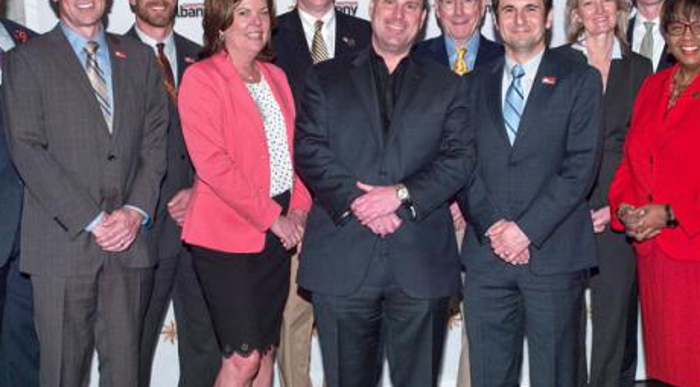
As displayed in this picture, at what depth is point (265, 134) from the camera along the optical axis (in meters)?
3.23

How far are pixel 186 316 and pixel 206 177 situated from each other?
118cm

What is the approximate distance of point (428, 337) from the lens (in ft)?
10.1

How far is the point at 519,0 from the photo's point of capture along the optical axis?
309 centimetres

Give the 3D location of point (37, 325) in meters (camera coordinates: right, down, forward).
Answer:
(-1.08, 0.46, 3.40)

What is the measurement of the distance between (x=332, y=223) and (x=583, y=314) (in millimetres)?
1247

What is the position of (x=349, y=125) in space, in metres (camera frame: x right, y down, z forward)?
(0.00, -0.21, 3.04)

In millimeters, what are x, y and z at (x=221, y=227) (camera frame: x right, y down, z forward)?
(-416, 112, 3163)

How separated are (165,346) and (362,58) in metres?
2.30

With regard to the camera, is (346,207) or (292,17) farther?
(292,17)

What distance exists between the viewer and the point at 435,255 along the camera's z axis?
3.05 m

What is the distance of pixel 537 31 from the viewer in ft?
10.2

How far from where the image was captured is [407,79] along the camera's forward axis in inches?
120

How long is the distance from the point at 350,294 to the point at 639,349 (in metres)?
2.59

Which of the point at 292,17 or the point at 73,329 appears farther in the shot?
the point at 292,17

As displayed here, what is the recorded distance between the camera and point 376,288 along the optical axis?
119 inches

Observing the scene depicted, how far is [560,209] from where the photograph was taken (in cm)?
302

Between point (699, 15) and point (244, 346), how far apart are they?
6.08ft

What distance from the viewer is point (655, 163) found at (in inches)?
127

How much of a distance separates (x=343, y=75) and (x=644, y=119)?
1.09 meters
